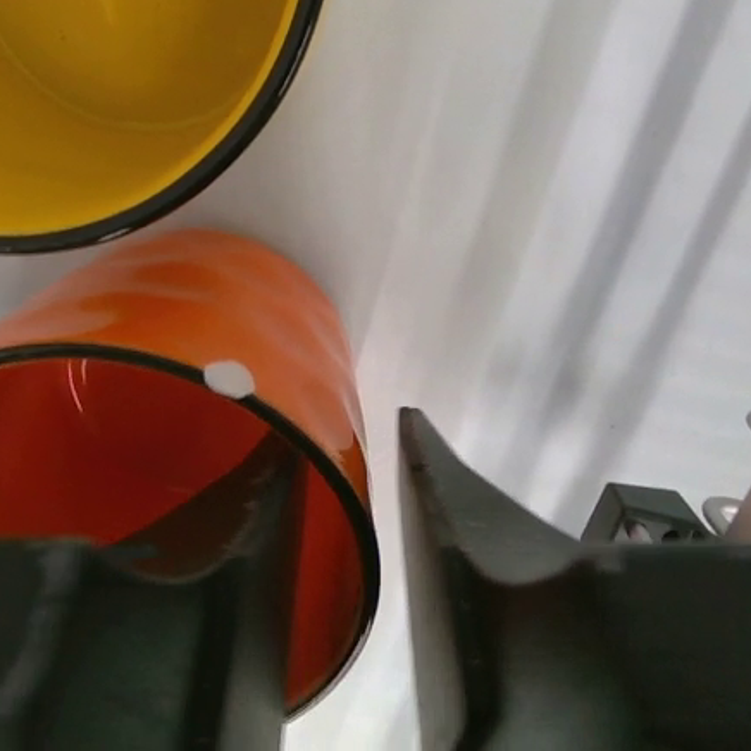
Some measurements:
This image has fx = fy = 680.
What's the lateral misalignment of the orange mug at x=102, y=405 relative to the jaws? I need it in cm. Round it.
Left by 7 centimeters
Before grasping the yellow cup at x=21, y=86, should you move the gripper right? Write 1 for yes and 0 for no.
0
would 10 centimeters of forward travel leave the gripper short of the yellow cup at x=21, y=86
Write 1 for yes and 0 for no.
0
Forward distance along the gripper's pointing direction, fingertips to the orange mug at x=102, y=405? I need it in cm. Round it.
2 centimeters
